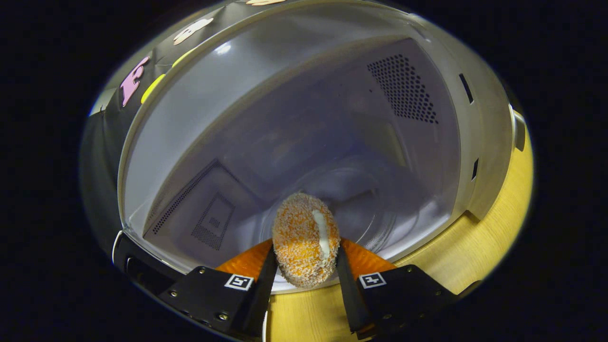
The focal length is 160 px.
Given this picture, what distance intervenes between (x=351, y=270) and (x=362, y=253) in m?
0.025

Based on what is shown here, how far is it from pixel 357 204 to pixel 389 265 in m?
0.116

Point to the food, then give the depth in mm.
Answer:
(305, 240), 108 mm

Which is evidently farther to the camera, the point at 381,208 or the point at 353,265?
the point at 381,208

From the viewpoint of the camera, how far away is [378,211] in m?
0.160

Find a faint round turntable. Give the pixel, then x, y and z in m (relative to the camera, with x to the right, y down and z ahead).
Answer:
[361, 204], at (0.073, 0.044, 0.184)

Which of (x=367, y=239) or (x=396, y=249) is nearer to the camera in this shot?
(x=396, y=249)

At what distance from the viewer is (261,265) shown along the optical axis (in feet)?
0.285

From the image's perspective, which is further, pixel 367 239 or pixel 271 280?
pixel 367 239

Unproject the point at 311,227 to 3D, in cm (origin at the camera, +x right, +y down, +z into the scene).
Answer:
(0.5, 4.7, 11.3)

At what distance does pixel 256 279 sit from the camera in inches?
2.74

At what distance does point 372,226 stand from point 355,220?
24mm

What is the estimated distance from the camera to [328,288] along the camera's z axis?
142mm

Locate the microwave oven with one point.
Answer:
(441,142)

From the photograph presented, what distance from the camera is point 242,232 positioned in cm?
23.6

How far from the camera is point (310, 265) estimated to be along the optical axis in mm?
99

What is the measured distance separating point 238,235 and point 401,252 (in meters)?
0.240

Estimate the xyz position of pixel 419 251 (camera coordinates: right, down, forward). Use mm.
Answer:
(135, 103, 119)

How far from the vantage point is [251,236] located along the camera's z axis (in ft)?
0.755

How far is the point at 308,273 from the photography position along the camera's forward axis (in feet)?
0.316
